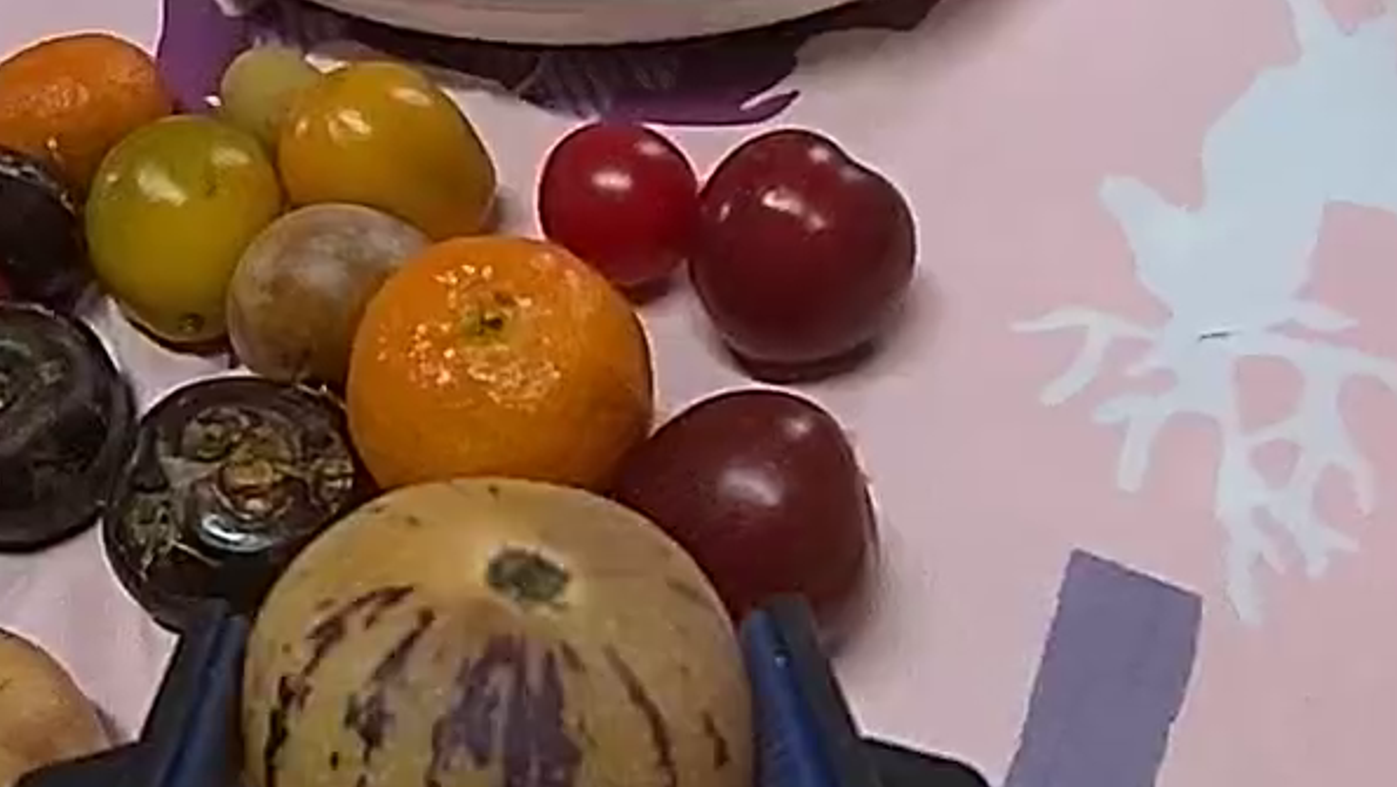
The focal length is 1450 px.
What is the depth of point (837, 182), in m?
0.247
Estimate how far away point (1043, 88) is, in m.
0.311
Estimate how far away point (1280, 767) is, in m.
0.183
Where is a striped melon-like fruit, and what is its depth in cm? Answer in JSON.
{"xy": [494, 687], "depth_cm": 9.7}
